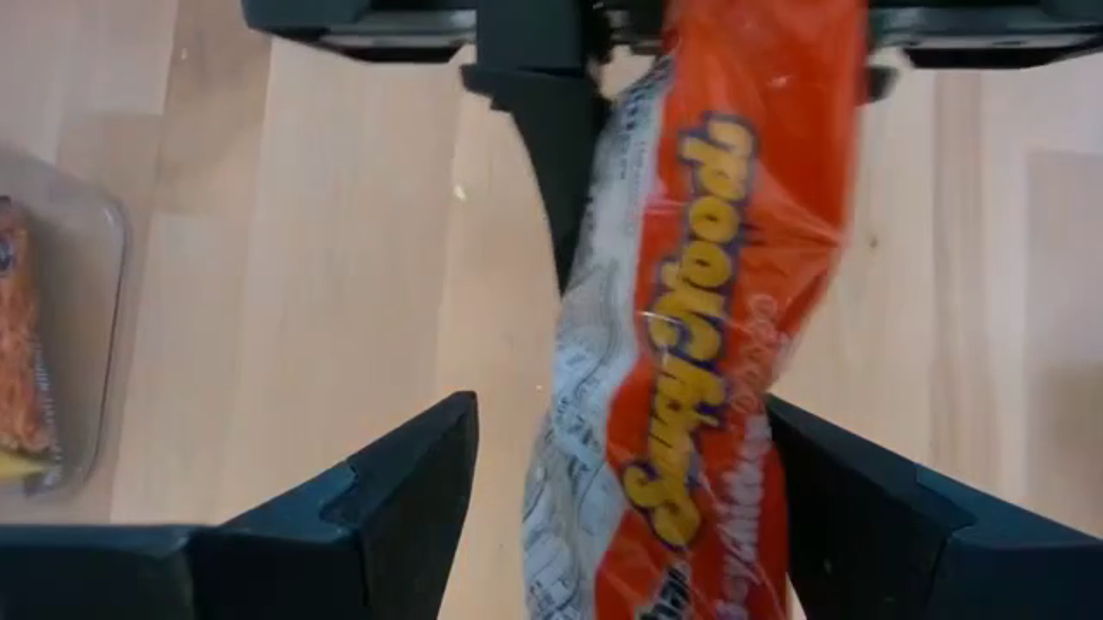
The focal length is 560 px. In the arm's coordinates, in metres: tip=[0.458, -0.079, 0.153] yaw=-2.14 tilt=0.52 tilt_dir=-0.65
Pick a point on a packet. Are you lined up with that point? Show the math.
Packet: at (691, 310)
Going straight down, the gripper lands at: (608, 413)
Error right in the picture ≈ 0.007 m
Error up in the picture ≈ 0.014 m
Picture right, in the arm's axes = (cos(yaw), sin(yaw)) = (cos(-2.14), sin(-2.14)) = (-0.539, -0.842)
Picture up, in the arm's axes = (-sin(yaw), cos(yaw)) = (0.842, -0.539)
Move = error right × picture right + error up × picture up = 0.007 × (-0.539, -0.842) + 0.014 × (0.842, -0.539) = (0.008, -0.013) m
Target = tip + move = (0.458, -0.079) + (0.008, -0.013) = (0.466, -0.092) m
Length of the move = √(0.008² + (-0.013)²) = 0.015 m
Lined up (within 0.02 m)? 0.015 < 0.02, so yes
